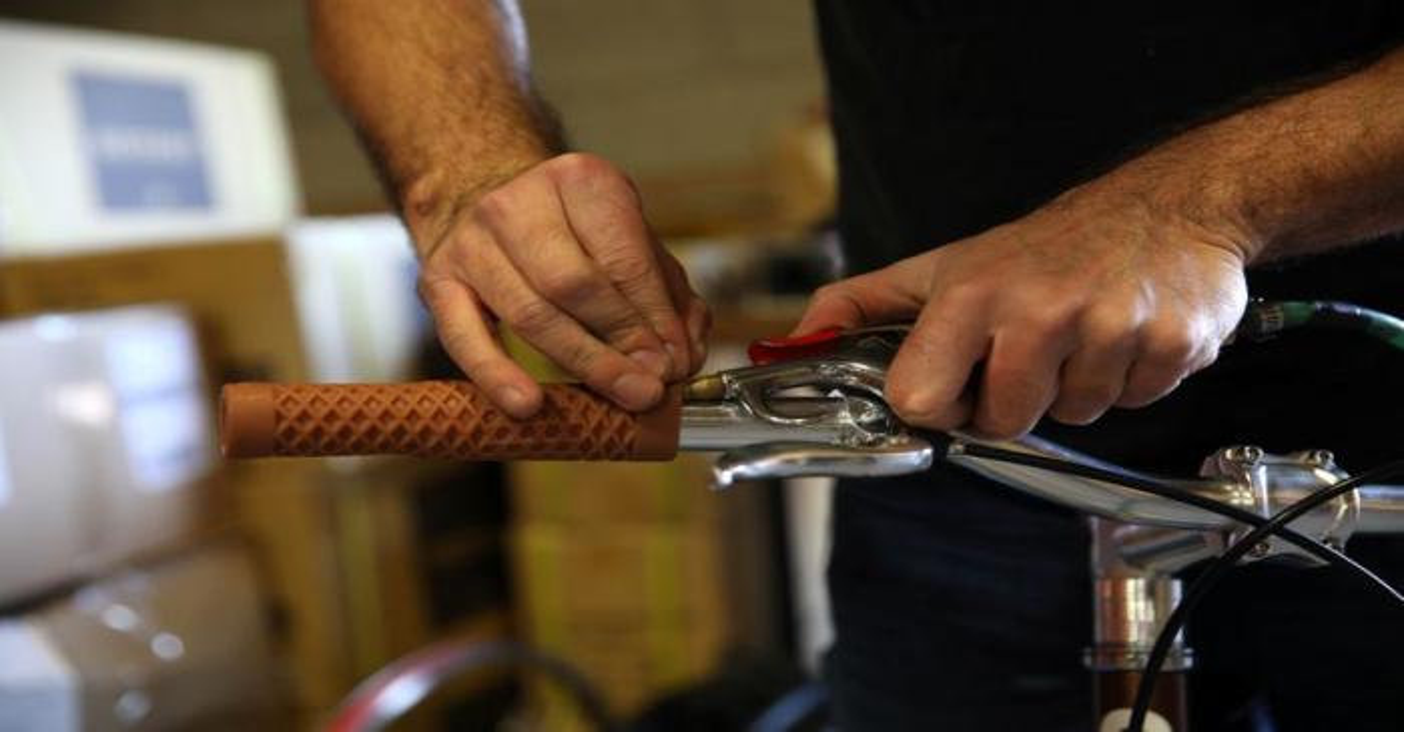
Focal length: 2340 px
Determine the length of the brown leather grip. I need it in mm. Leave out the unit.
125
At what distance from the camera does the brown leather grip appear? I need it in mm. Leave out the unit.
646
